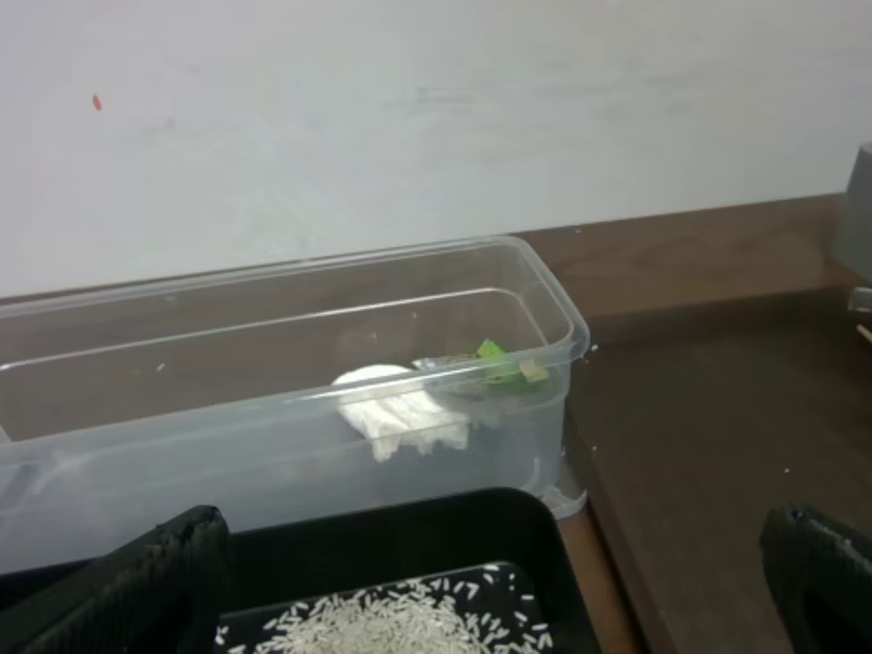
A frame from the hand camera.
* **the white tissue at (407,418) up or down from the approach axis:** Down
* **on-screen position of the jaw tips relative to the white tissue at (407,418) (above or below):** Below
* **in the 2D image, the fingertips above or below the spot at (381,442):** Below
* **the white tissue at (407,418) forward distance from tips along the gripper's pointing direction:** 144 mm
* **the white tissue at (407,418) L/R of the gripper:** Left
